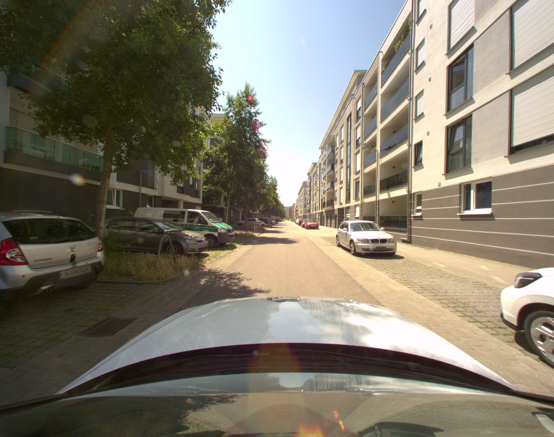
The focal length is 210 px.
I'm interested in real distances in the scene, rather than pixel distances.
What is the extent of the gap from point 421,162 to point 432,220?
3.42 meters

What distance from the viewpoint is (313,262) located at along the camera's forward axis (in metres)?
7.14

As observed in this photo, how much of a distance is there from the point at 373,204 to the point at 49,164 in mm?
22121

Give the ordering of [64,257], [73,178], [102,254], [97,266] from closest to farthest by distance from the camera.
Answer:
[64,257] < [97,266] < [102,254] < [73,178]

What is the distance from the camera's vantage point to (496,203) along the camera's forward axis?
739 centimetres

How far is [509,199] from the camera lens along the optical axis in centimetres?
695

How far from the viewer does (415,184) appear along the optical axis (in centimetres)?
1207

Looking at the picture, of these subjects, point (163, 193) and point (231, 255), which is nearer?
point (231, 255)

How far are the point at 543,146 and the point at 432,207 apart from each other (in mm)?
4870

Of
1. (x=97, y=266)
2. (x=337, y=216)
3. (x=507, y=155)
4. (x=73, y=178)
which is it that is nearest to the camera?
(x=97, y=266)

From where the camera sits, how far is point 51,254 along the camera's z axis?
3.34 m

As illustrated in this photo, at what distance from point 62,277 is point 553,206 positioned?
11.6 meters

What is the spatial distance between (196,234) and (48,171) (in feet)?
24.1

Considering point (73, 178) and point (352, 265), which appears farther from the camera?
point (73, 178)

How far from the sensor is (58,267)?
340 centimetres

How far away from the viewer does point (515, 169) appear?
6808 mm

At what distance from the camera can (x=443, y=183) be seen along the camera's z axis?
32.5 feet

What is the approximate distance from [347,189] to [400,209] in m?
10.2

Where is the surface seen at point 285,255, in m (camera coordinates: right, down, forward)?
(0.17, 1.57, 8.57)

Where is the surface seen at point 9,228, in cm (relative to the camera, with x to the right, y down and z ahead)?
(-403, 16, 308)

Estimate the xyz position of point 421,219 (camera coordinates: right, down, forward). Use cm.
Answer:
(782, 11, 1154)

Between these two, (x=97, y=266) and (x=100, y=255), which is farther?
(x=100, y=255)

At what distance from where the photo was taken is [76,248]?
11.9 ft
